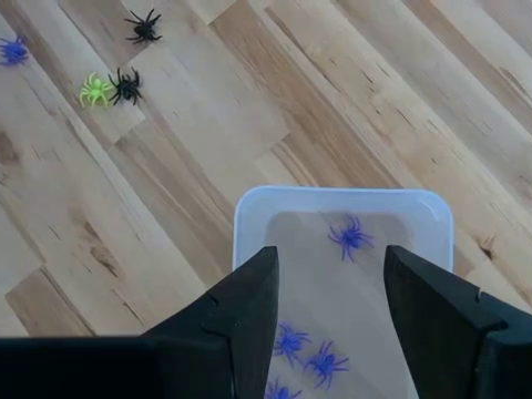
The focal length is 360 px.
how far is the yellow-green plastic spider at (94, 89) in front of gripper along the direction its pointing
22 centimeters.
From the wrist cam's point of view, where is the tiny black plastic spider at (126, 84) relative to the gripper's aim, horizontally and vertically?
Left by 16 centimeters / up by 4 centimeters.
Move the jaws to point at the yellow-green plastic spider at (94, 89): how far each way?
Left by 19 centimeters / up by 4 centimeters.
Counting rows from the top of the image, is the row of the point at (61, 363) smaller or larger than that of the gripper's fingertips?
Larger.
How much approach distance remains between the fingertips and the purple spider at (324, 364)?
11 centimeters.
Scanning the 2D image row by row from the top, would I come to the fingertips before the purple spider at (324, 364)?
Yes.
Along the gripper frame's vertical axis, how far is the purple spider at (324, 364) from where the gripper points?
Down by 15 centimeters.
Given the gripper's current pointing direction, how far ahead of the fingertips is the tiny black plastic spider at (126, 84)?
22 centimeters.
